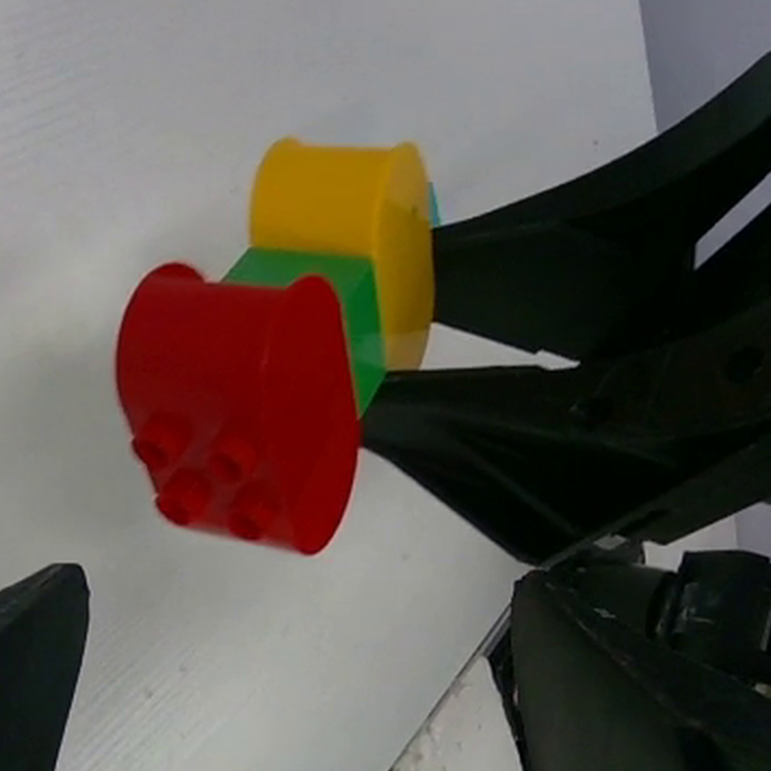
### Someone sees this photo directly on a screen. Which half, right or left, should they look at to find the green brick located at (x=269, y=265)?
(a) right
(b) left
b

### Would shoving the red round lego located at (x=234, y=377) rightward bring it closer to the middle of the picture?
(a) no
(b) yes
b

